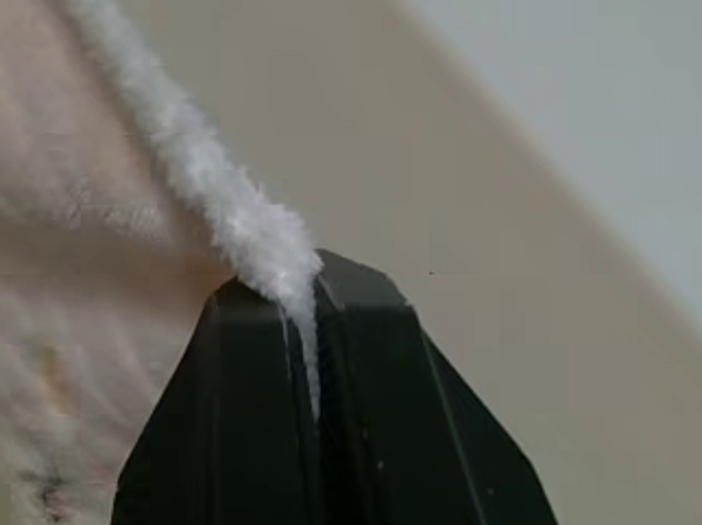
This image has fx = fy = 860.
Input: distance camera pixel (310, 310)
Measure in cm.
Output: around 8.1 cm
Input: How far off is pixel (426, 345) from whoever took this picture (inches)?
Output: around 3.0 in
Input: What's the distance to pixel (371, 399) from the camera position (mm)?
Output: around 70 mm
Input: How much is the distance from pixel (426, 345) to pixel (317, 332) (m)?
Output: around 0.010 m
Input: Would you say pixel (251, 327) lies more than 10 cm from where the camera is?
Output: no
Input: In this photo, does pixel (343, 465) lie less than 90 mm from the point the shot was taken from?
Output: yes
